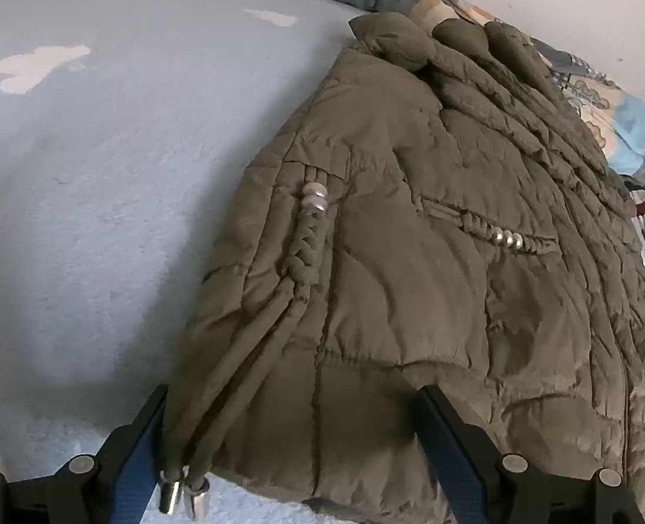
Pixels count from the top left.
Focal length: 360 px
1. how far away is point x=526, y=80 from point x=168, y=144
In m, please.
0.400 metres
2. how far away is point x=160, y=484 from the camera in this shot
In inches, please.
3.4 inches
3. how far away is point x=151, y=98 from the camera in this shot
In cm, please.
20.7 centimetres
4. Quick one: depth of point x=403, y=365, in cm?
12.3 centimetres
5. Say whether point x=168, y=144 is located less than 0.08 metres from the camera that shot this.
nope
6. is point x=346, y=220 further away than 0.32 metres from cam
nope
